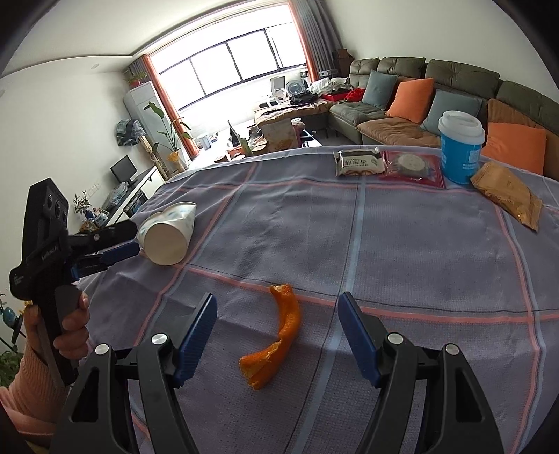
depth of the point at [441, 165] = 19.7 cm
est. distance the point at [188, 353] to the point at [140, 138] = 339.2 cm
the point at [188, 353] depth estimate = 7.2 cm
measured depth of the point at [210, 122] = 408.8 cm
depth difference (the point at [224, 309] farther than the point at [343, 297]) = 5.7 cm
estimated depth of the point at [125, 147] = 230.0 cm
